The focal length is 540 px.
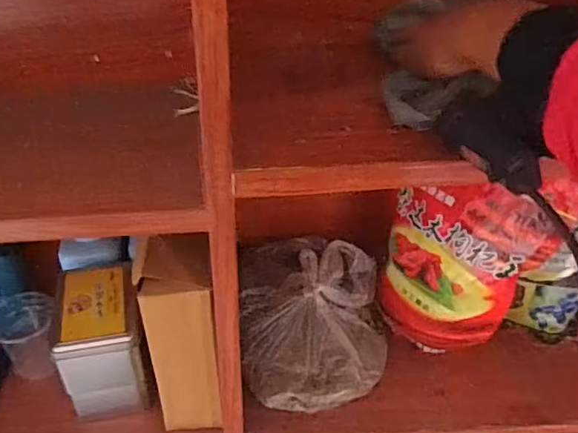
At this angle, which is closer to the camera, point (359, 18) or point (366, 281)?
point (359, 18)

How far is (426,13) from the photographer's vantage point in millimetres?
512

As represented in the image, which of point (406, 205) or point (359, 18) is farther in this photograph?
point (406, 205)

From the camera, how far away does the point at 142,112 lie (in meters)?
0.57

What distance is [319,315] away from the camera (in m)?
0.58

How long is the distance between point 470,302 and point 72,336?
389mm

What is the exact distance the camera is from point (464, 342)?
606mm

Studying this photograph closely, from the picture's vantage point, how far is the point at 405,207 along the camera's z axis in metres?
0.59

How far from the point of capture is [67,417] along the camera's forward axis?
559 millimetres

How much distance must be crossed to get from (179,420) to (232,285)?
200mm

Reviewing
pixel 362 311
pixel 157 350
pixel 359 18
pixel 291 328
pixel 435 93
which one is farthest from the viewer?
pixel 362 311

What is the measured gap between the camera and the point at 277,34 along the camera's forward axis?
1.676 ft

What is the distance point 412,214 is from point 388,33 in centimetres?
18.4

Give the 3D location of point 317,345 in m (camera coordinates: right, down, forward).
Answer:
(0.029, 0.135, 0.570)

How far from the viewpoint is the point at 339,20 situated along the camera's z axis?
51.9cm

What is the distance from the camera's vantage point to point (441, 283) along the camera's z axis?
573 mm

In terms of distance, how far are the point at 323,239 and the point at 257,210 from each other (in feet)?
0.30

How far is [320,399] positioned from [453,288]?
0.575 feet

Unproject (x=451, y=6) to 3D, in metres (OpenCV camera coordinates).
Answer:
(0.146, -0.191, 0.505)

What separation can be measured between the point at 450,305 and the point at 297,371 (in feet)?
0.57

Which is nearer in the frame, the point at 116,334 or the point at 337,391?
the point at 116,334

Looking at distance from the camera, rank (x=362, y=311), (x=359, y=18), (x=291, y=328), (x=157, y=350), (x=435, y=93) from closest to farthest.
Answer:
(x=435, y=93)
(x=157, y=350)
(x=359, y=18)
(x=291, y=328)
(x=362, y=311)

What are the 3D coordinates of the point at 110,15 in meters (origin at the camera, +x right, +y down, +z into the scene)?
(-0.171, -0.194, 0.500)
